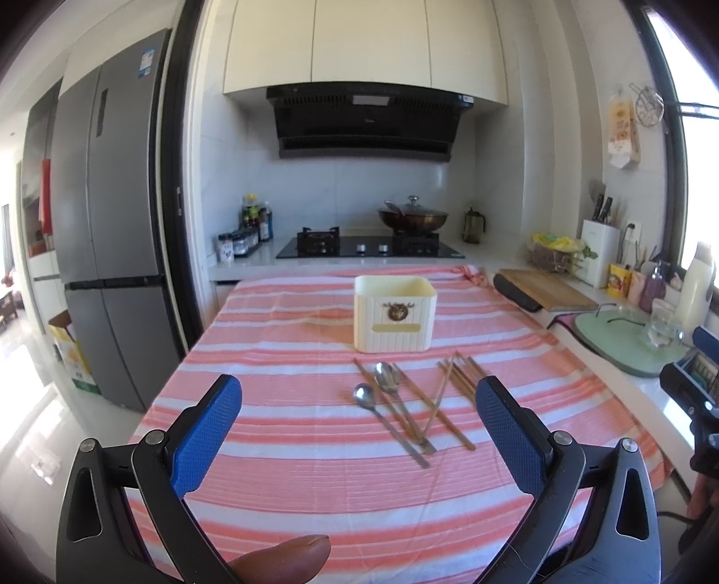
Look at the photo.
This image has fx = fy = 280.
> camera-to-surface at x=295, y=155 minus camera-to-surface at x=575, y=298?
63.2 cm more distance.
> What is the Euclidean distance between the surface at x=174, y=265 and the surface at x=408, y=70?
120.9 cm
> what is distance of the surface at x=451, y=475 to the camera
I'd say 28.5 cm.
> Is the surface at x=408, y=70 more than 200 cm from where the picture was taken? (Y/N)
N.
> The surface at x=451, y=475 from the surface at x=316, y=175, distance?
Looks like 144.3 cm.
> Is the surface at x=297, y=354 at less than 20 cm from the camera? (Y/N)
N.
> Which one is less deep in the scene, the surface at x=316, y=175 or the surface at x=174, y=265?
That's the surface at x=174, y=265.
